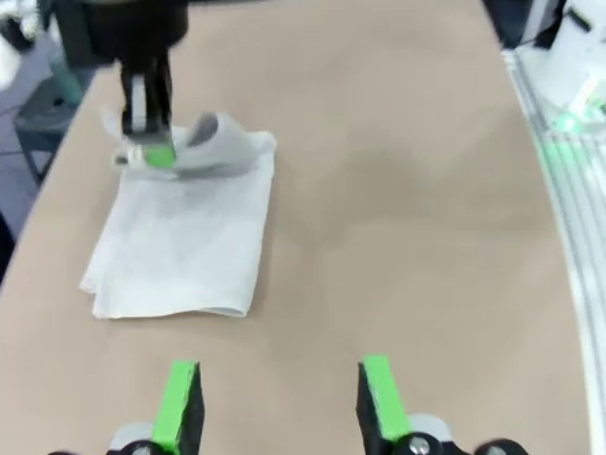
closest between the towel near (186, 237) and the spot at pixel (415, 401): the spot at pixel (415, 401)
viewer distance to the spot at pixel (190, 329): 0.438 metres
dist the towel near (186, 237) to the spot at pixel (165, 49): 0.223 metres
the spot at pixel (55, 45) distance to camera: 2.268 metres
depth reading for the spot at pixel (580, 224): 0.671 metres
camera-to-spot at pixel (348, 334) distance: 0.435 metres
